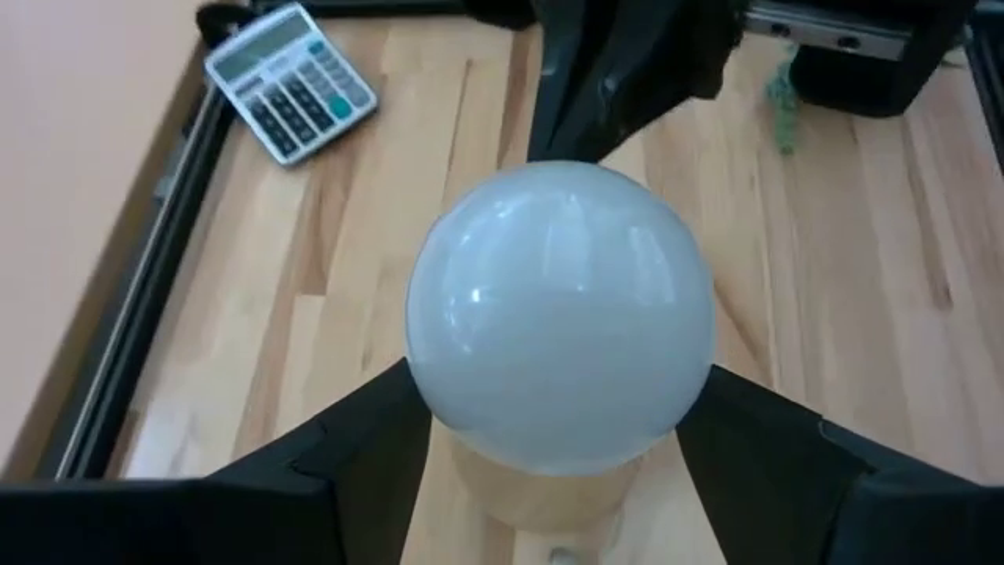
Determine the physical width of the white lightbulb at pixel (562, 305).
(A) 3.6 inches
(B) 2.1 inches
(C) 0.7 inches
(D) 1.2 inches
(B)
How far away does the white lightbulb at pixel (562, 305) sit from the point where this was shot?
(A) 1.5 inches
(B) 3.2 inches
(B)
